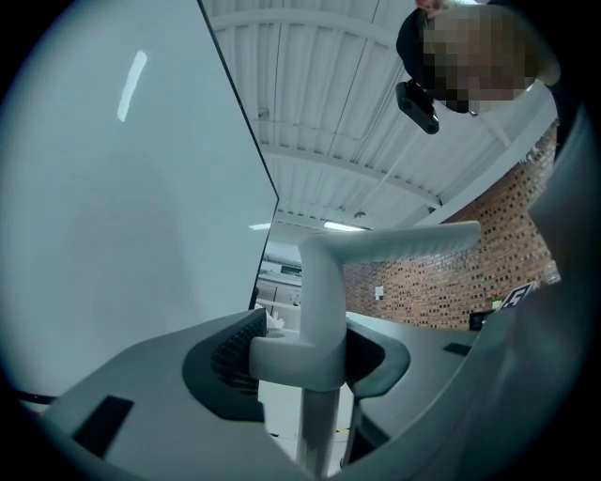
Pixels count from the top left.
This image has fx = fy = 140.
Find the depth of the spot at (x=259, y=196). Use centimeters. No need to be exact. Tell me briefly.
Depth: 65 centimeters.
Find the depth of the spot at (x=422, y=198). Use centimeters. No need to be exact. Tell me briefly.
Depth: 177 centimeters.
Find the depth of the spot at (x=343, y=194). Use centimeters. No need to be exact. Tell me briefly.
Depth: 237 centimeters.
